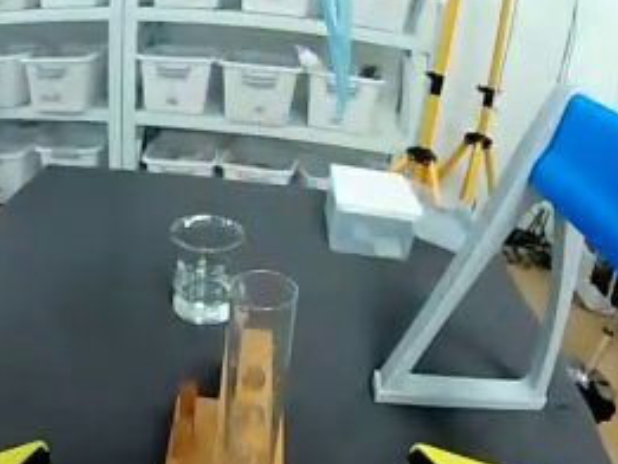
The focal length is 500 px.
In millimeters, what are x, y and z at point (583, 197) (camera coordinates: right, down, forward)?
(153, -22, 248)

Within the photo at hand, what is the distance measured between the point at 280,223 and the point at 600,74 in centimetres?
245.4

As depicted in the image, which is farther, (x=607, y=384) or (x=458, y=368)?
(x=607, y=384)

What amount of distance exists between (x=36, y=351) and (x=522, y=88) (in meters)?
2.492

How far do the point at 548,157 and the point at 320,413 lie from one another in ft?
0.817

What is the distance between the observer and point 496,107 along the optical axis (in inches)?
92.46

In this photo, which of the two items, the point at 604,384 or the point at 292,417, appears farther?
the point at 604,384

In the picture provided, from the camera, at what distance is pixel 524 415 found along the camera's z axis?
393 millimetres

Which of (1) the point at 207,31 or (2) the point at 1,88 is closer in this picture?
(2) the point at 1,88

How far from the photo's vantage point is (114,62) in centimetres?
174.5

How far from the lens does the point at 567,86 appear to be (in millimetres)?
286

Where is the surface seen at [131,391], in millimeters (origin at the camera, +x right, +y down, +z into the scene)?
(-135, 123, 354)

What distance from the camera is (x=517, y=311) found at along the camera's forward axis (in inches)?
21.49

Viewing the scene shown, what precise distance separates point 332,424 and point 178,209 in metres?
0.385

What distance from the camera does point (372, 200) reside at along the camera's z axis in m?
0.599

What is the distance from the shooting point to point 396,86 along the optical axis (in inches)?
88.97

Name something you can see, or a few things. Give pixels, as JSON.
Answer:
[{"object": "beaker", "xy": [204, 263]}]

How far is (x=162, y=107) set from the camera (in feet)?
6.074
